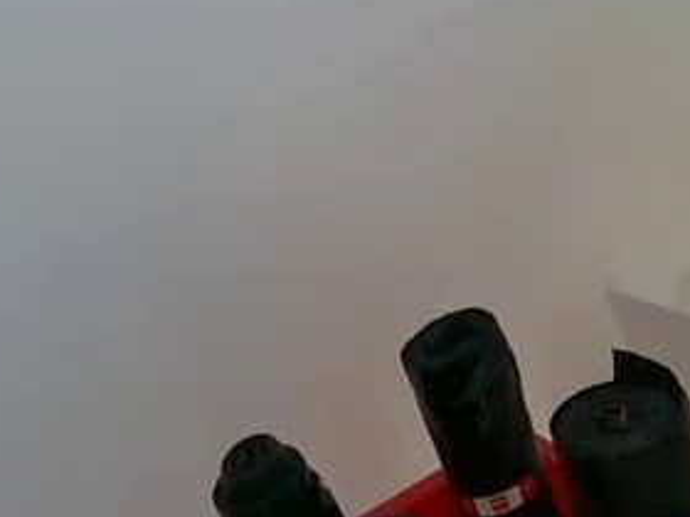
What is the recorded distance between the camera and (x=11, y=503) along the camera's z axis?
0.49 m

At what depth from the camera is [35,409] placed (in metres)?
0.49

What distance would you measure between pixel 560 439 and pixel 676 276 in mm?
275

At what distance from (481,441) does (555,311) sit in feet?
0.77

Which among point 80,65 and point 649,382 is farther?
point 80,65

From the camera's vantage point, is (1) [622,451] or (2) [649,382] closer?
(1) [622,451]

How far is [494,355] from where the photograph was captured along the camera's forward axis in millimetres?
392

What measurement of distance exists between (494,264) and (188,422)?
0.20m

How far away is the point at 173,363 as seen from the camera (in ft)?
1.69

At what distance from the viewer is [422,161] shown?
1.807 ft

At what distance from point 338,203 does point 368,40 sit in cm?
8.9

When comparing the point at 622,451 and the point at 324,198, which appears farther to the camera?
the point at 324,198

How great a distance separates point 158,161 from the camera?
0.49 metres

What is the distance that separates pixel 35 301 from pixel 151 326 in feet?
0.19

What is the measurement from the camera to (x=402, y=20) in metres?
0.53

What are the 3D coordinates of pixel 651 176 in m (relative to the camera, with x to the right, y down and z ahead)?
(0.201, -0.054, 0.621)

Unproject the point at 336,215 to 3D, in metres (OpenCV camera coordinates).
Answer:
(-0.004, -0.024, 0.536)

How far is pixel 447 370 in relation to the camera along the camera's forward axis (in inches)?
15.24

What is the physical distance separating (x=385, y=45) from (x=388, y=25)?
0.01 metres

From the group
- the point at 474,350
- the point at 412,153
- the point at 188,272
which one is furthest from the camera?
the point at 412,153

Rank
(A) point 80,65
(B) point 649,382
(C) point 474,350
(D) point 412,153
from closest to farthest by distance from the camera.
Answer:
(B) point 649,382 → (C) point 474,350 → (A) point 80,65 → (D) point 412,153

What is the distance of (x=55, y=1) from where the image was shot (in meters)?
0.46

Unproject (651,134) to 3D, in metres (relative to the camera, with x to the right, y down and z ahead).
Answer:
(0.199, -0.081, 0.614)
